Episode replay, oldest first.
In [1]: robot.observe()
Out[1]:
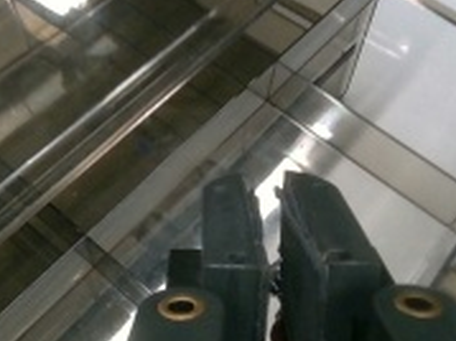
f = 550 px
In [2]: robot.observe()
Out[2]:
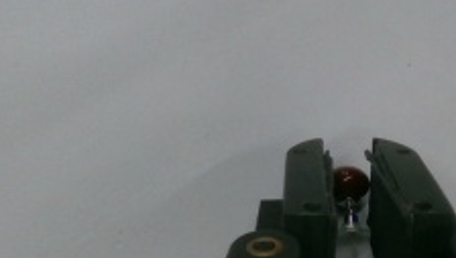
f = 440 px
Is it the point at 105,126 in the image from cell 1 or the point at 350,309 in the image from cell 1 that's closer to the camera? The point at 350,309 in the image from cell 1.
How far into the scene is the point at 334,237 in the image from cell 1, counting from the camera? 8.2 cm.
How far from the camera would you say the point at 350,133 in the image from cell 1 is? 25.7 cm.
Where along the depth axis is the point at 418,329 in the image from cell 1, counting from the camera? 6.7 cm.
